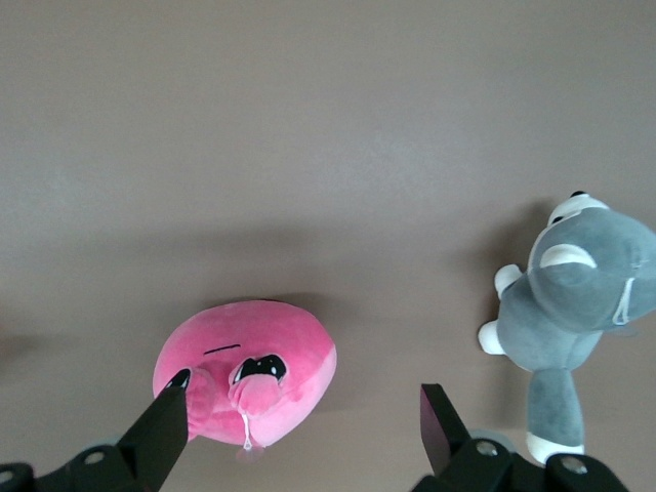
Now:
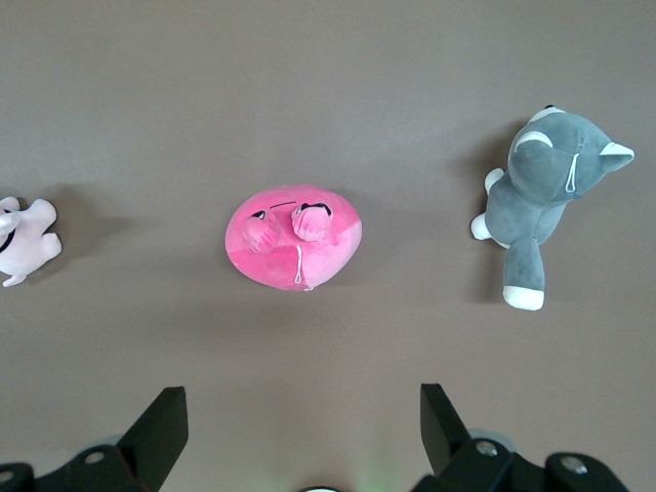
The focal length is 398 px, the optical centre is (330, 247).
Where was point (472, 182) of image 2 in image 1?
[477, 280]
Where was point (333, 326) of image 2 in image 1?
[308, 461]
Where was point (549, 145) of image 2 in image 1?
[592, 265]
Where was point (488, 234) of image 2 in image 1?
[502, 350]
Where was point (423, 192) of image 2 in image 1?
[416, 294]
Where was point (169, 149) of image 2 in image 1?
[87, 249]
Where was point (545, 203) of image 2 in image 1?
[583, 331]
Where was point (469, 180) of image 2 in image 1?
[475, 277]
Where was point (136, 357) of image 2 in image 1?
out of view
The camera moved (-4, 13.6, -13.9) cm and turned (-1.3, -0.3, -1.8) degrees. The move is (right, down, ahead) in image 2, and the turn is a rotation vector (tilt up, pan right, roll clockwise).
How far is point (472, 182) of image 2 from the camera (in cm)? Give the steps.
In image 1: (477, 280)
Lens distortion: small
Without the rotation = (477, 280) rotated by (1.3, 0.3, 1.8) degrees = (478, 276)
Disparity in y = 276 − 182 = 94 px
Pixels from centre = 276 − 247 = 29 px
Depth = (focal length × move down − pixels from centre × move ahead) / disparity = (398 × 13.6 − 29 × (-13.9)) / 94 = (5412.8 − (-403.1)) / 94 = 5815.9 / 94 = 61.9 cm
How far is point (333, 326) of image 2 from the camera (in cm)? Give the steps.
In image 1: (308, 461)
Lens distortion: small
Without the rotation = (308, 461) rotated by (1.3, 0.3, 1.8) degrees = (304, 449)
Disparity in y = 449 − 326 = 123 px
Pixels from centre = 449 − 247 = 202 px
Depth = (focal length × move down − pixels from centre × move ahead) / disparity = (398 × 13.6 − 202 × (-13.9)) / 123 = (5412.8 − (-2807.8)) / 123 = 8220.6 / 123 = 66.8 cm
